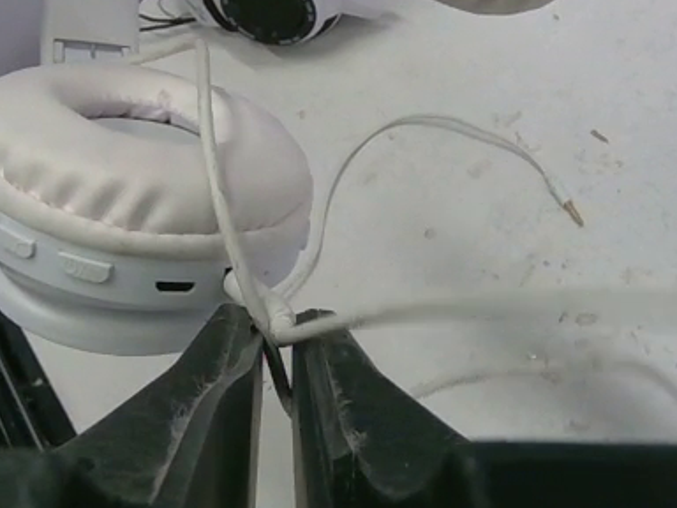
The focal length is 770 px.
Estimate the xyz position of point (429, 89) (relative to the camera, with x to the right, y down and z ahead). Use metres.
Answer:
(0.058, -0.107, 0.500)

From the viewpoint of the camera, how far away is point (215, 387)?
99mm

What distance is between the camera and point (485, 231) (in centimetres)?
43.9

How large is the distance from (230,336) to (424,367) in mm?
302

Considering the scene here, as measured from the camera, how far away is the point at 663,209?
41.1cm

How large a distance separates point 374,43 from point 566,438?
29.7cm

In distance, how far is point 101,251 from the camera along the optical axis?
0.143 meters

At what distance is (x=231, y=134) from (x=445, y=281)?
282 millimetres

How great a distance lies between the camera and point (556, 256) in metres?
0.419

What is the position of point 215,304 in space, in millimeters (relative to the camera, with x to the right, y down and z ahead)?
(-26, 10, 158)

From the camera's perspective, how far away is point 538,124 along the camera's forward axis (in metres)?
0.460

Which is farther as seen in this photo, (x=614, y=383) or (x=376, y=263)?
(x=376, y=263)

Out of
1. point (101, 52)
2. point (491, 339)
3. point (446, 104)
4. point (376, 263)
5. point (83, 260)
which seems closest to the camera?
point (83, 260)

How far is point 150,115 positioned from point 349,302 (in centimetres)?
28.4

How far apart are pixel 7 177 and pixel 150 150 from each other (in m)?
0.028

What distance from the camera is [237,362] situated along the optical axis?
0.113m

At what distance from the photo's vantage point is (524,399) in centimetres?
38.9

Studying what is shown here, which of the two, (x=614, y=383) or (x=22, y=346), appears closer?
(x=614, y=383)

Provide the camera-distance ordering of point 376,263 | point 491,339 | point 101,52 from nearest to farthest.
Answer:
point 101,52 → point 491,339 → point 376,263

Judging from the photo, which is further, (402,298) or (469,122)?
(469,122)

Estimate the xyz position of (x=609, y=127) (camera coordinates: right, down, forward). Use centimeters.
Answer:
(15.4, -7.2, 44.3)

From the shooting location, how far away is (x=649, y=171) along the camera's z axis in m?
0.423

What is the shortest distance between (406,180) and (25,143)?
0.345 metres
